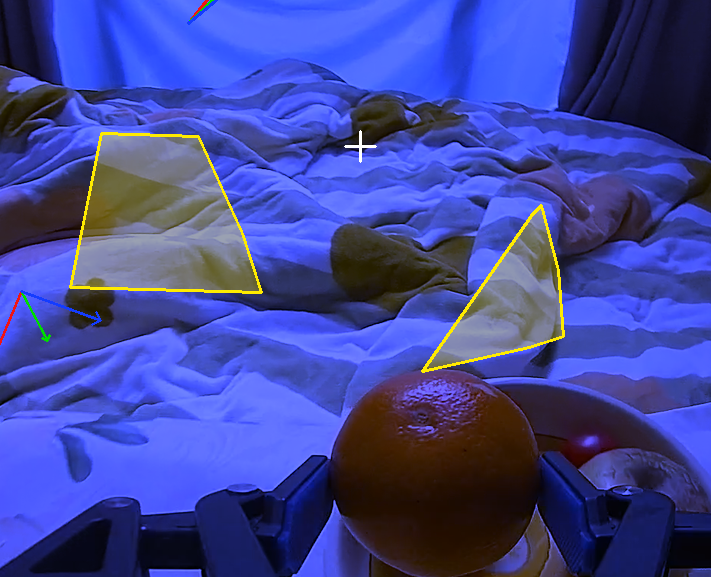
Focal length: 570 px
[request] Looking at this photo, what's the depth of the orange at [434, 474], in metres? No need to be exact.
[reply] 0.12 m
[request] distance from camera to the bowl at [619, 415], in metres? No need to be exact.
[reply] 0.28 m
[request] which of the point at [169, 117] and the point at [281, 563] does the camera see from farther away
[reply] the point at [169, 117]
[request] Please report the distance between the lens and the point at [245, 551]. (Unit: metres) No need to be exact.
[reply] 0.08 m
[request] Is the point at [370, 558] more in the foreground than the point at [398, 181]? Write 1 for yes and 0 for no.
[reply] 1
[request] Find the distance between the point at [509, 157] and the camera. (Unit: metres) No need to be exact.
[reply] 0.92 m
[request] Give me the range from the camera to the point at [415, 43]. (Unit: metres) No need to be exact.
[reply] 1.32 m
